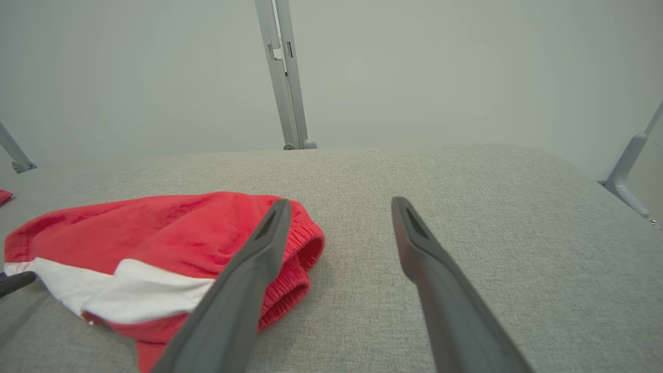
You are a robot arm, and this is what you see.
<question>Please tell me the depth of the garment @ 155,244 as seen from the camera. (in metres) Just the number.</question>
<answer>0.159</answer>
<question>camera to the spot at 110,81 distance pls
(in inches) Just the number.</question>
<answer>27.6</answer>
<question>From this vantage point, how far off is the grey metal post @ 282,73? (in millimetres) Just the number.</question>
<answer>665</answer>
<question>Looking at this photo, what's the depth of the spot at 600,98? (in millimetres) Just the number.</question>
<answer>626</answer>
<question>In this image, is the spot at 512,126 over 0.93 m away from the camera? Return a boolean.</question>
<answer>False</answer>
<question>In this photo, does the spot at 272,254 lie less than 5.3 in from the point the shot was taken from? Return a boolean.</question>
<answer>True</answer>
